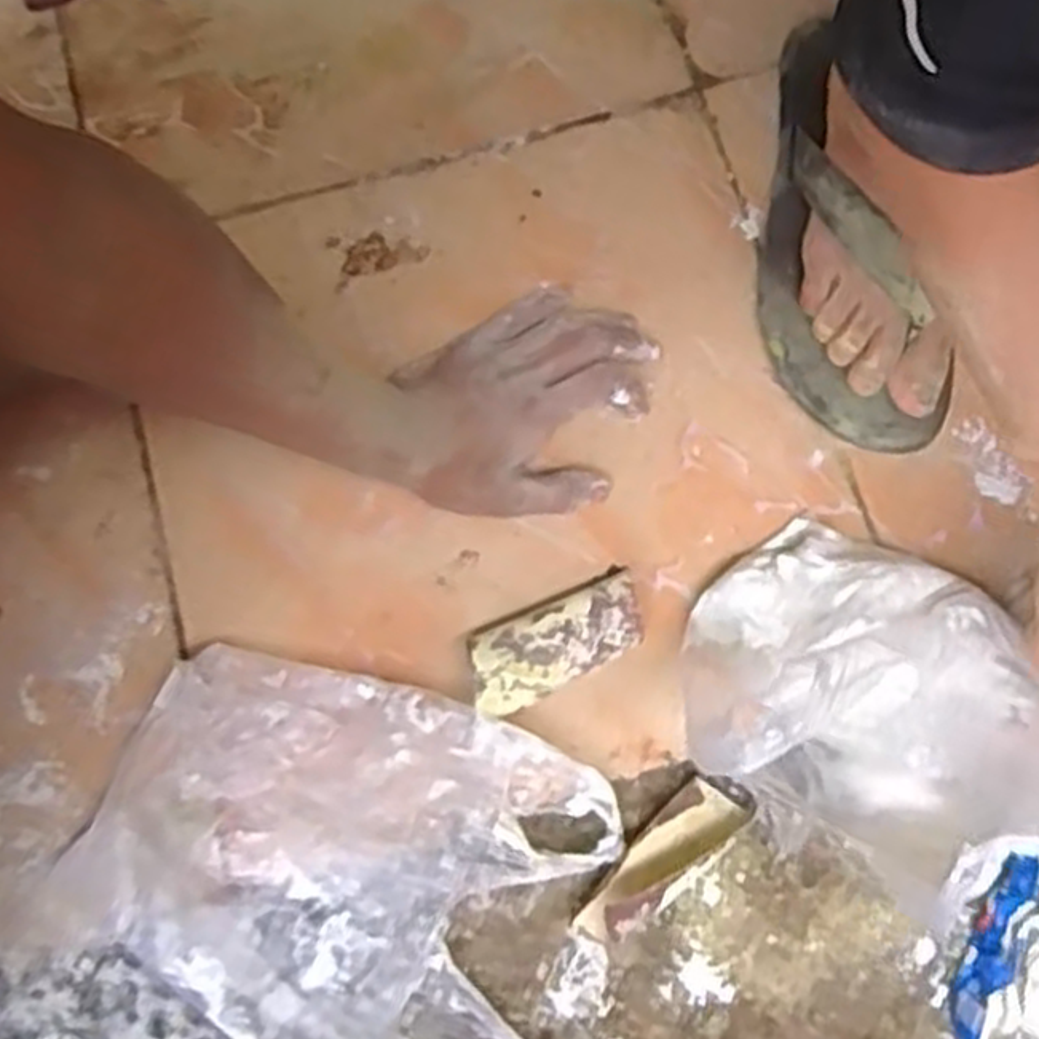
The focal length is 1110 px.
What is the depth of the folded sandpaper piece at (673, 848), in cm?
57.6
